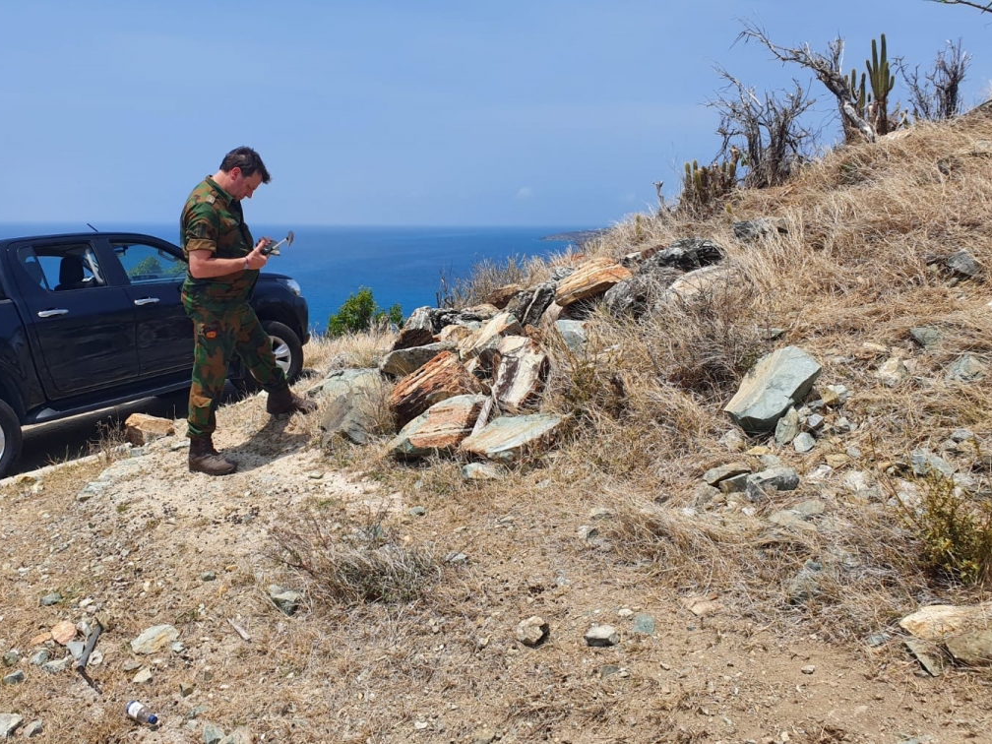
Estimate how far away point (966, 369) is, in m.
4.238
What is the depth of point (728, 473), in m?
4.027
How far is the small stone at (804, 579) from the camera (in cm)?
316.0
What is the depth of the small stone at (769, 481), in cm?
380.7
